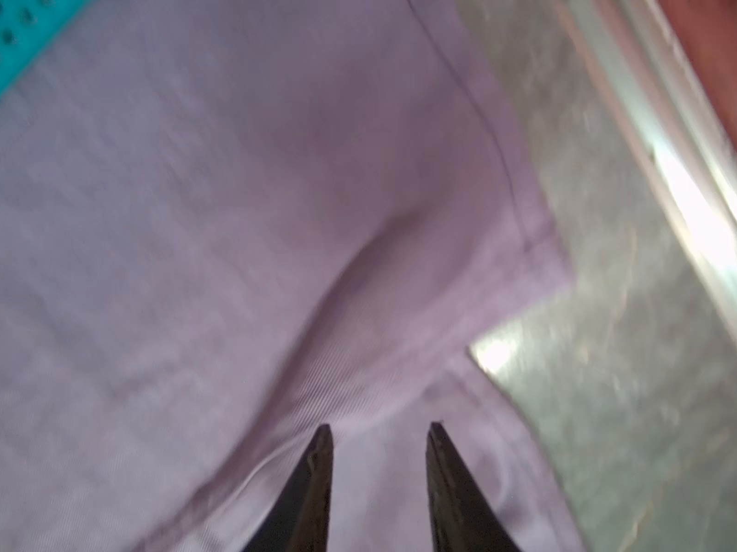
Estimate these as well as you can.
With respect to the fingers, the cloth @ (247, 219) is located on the left.
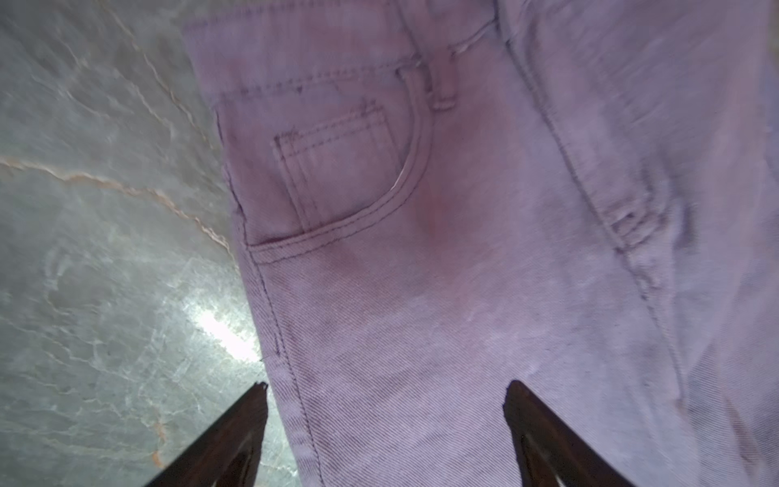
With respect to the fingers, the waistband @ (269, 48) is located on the left.
